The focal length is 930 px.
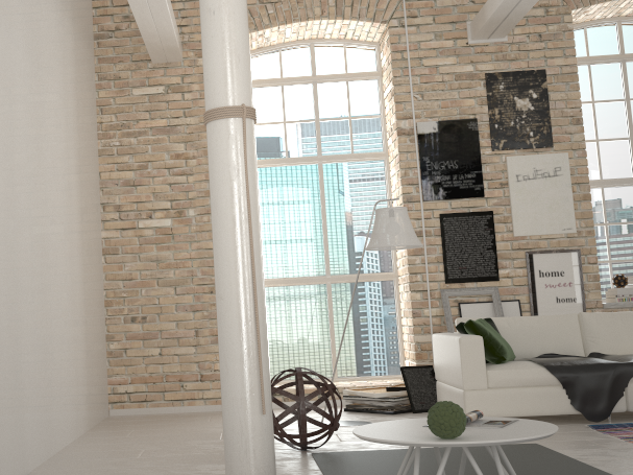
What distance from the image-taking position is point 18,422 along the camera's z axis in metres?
5.48

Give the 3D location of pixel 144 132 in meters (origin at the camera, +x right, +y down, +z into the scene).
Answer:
(-1.73, -1.06, 9.21)

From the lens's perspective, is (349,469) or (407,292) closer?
(349,469)

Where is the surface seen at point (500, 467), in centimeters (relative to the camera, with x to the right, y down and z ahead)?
(79, 101, 430)

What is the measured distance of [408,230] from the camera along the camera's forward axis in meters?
7.45

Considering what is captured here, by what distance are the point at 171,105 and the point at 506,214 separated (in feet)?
11.3

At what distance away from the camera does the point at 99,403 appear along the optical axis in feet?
27.7

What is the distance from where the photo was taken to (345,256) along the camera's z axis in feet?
32.6

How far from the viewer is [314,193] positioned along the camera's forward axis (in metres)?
9.97

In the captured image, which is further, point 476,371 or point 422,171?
point 422,171

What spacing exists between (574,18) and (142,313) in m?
5.35

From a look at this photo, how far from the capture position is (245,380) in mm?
4359

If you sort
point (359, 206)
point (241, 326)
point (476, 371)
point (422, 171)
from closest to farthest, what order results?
1. point (241, 326)
2. point (476, 371)
3. point (422, 171)
4. point (359, 206)

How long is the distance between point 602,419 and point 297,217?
3.90 m

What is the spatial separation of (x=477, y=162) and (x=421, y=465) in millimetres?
4481

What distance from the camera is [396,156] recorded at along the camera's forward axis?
9.55m

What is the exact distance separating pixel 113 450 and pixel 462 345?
2.67 metres

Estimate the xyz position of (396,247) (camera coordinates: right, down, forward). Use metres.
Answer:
(0.64, 0.08, 7.78)

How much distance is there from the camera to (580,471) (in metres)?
5.18

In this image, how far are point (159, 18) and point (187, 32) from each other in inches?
57.5

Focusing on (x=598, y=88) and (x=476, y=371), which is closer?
(x=476, y=371)

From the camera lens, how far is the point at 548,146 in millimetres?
9453

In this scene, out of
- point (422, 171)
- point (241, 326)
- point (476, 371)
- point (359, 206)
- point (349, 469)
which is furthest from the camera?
point (359, 206)
